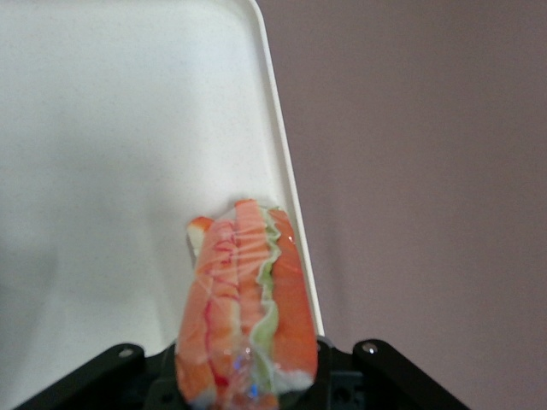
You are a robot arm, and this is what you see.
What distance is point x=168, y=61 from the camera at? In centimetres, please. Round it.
Approximately 18 cm.

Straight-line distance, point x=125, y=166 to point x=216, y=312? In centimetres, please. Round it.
Approximately 11 cm.

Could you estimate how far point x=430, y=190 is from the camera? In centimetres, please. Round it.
Approximately 23 cm.

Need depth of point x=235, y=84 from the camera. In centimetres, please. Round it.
Approximately 19 cm.

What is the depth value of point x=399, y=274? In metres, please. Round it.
Approximately 0.22 m.

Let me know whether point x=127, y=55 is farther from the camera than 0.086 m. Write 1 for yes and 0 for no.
1

